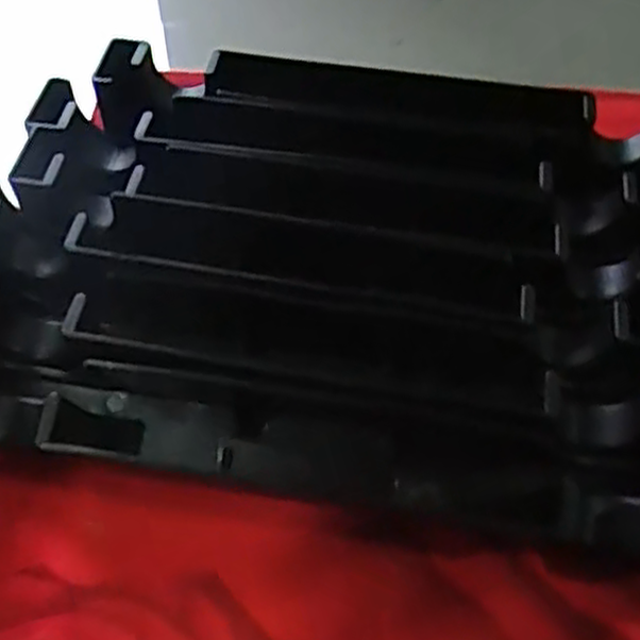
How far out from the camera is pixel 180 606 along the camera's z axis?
0.199 m

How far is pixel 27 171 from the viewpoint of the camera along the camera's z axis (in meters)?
0.245

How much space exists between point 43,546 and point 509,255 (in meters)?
0.148

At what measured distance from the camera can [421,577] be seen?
0.670ft

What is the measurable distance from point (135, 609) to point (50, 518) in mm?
34

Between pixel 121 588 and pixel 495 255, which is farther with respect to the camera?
pixel 495 255

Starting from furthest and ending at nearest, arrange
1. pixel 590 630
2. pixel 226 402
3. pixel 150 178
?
pixel 150 178 → pixel 226 402 → pixel 590 630

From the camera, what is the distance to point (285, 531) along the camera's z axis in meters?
0.211

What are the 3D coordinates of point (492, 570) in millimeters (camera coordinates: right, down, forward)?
(44, 63, 208)

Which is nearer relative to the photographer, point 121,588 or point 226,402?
point 121,588

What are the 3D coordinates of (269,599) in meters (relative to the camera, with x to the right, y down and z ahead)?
(-0.012, 0.068, 0.200)

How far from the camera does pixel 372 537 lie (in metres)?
0.211

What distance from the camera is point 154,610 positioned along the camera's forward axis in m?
0.199

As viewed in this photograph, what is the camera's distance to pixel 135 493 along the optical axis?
0.216 meters

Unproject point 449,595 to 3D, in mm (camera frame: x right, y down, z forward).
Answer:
(32, 68, 202)

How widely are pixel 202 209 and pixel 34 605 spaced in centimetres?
11.3

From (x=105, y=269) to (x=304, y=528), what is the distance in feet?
0.287

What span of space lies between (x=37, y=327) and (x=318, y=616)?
0.358ft

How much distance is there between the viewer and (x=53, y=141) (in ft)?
0.818

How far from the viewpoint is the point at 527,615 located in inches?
7.93

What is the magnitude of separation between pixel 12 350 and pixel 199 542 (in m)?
0.072

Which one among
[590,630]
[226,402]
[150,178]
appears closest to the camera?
[590,630]

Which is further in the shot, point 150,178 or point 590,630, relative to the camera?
point 150,178
